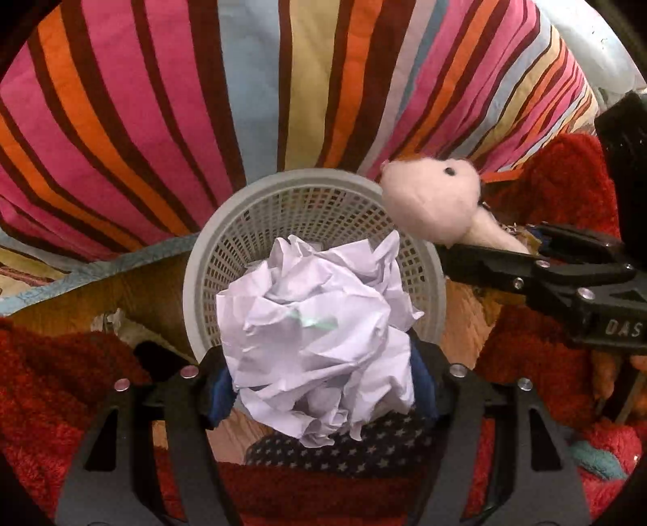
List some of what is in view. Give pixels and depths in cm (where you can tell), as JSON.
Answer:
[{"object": "grey mesh basket", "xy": [227, 259]}, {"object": "dark star-patterned cloth", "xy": [344, 449], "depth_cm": 18.1}, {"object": "striped quilt", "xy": [202, 101], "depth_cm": 11.0}]

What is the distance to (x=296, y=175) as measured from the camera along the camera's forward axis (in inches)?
8.56

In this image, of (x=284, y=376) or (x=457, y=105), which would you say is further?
(x=457, y=105)

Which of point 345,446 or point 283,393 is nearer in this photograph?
point 283,393

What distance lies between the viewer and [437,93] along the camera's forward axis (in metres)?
0.161

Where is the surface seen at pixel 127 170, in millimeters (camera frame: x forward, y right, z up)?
(125, -137, 65)

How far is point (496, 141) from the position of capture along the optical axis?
267 mm

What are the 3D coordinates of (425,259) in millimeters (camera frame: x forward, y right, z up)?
(253, 110, 5)

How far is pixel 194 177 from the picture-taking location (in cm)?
17.0

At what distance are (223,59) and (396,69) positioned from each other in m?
0.116

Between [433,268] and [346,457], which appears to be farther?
[433,268]

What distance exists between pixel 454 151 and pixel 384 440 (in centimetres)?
34.1

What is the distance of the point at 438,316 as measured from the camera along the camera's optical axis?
0.239 metres

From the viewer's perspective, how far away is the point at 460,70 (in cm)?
13.6

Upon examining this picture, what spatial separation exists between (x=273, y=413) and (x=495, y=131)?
375 mm

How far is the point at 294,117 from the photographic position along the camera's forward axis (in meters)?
0.152

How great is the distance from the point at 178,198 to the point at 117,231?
79mm

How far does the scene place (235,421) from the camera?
0.364 m
